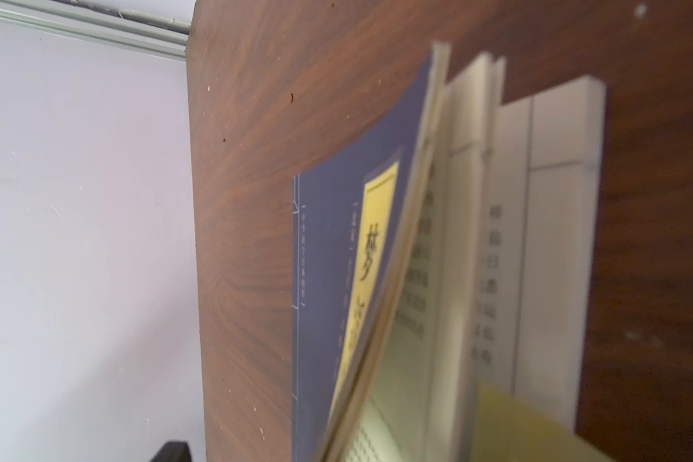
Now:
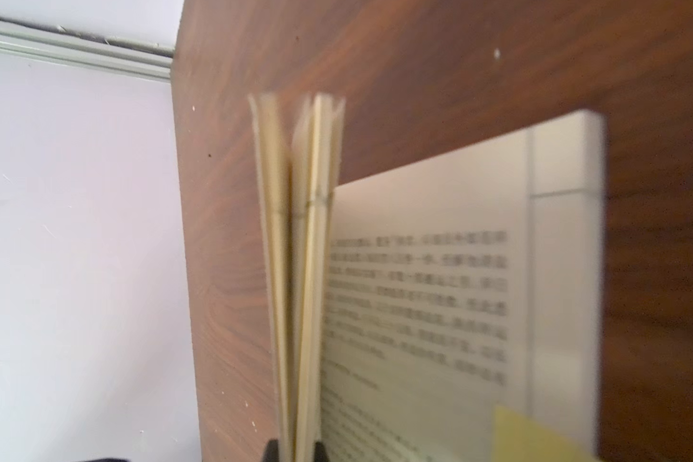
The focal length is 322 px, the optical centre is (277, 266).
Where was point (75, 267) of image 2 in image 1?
[83, 250]
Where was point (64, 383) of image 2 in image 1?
[69, 368]
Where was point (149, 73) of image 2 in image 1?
[163, 50]
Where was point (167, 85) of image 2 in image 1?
[181, 63]
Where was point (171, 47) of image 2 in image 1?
[187, 23]
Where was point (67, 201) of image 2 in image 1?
[76, 182]
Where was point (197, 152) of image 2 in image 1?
[212, 136]
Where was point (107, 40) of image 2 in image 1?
[121, 14]
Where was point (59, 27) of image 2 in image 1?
out of view
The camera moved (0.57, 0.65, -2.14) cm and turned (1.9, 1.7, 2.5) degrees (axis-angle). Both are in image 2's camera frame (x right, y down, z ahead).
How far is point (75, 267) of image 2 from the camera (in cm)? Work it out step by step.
In image 1: (83, 250)
Lens distortion: small
Corrected for the turn = (83, 250) rotated by (-1.9, -1.7, -2.5) degrees = (70, 269)
Shift in x = 70 - 75 = -5 px, too small to triangulate
Depth ≈ 52.5 cm
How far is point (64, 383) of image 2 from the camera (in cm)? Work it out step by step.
In image 1: (69, 368)
Lens distortion: small, but non-square pixels can throw off triangulation
Depth ≈ 51.4 cm
